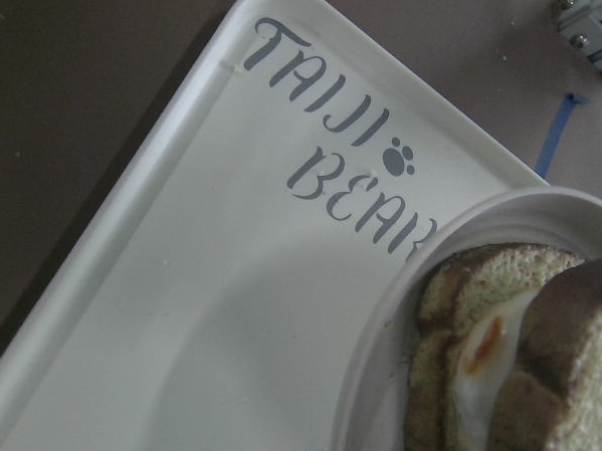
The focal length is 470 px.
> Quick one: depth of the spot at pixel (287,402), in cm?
approx. 19.8 centimetres
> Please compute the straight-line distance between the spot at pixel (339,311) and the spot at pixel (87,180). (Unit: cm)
approx. 12.0 centimetres
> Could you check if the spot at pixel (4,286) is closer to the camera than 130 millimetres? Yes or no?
no
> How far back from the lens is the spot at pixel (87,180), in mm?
approx. 182 millimetres
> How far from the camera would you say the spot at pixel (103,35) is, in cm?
approx. 19.1 centimetres
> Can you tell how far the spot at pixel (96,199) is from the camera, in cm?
approx. 18.2 centimetres
